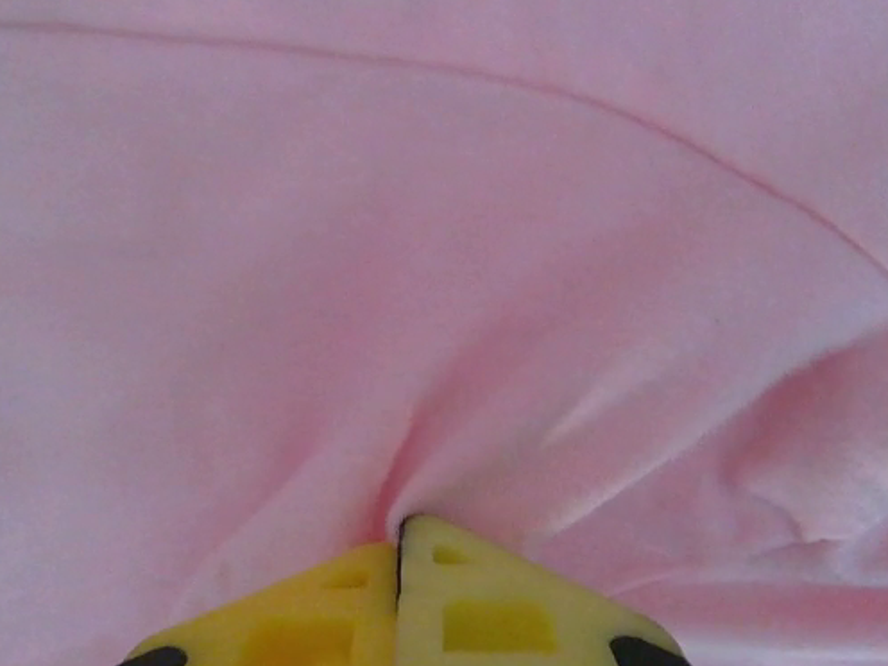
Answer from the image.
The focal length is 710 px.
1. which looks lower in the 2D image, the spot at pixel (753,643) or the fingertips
The spot at pixel (753,643)
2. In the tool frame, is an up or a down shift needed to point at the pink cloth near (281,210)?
Up
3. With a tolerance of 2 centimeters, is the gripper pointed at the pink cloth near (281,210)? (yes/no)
No
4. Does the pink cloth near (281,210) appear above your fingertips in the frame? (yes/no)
Yes
